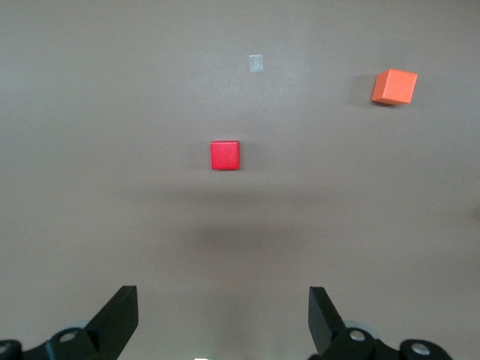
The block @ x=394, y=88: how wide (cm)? 6.4
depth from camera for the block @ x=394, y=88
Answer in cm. 48.3
